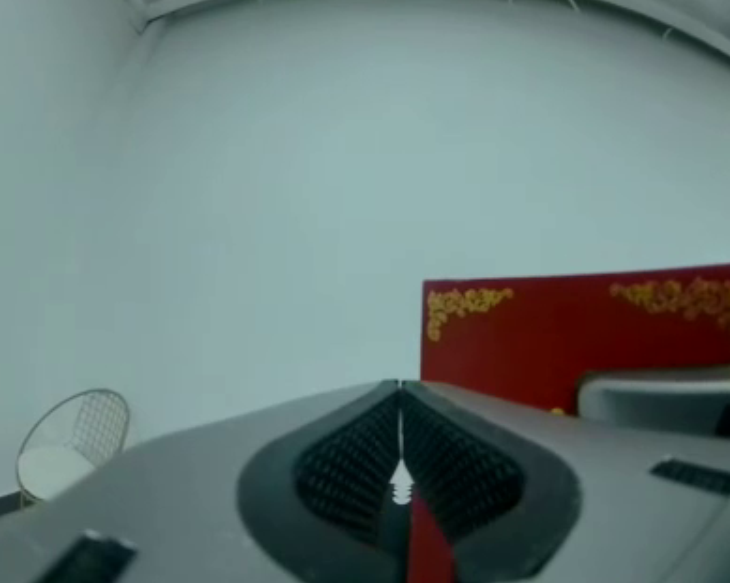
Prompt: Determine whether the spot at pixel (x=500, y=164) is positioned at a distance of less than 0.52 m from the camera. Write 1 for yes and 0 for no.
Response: 0

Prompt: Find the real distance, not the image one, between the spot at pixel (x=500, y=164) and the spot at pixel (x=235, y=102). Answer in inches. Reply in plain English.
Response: The actual distance between the spot at pixel (x=500, y=164) and the spot at pixel (x=235, y=102) is close to 41.4 in.

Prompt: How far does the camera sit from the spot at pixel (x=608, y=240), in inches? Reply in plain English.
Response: The spot at pixel (x=608, y=240) has a depth from the camera of 28.3 in.

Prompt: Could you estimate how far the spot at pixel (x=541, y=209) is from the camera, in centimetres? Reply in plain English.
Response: Relative to the camera, the spot at pixel (x=541, y=209) sits at a depth of 76.3 cm.

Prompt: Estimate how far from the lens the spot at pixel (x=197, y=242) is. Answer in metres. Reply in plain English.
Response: Measured from the camera, the spot at pixel (x=197, y=242) is 0.920 m away.

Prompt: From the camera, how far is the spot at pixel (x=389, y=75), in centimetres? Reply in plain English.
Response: The camera sees the spot at pixel (x=389, y=75) at a depth of 87.0 cm.

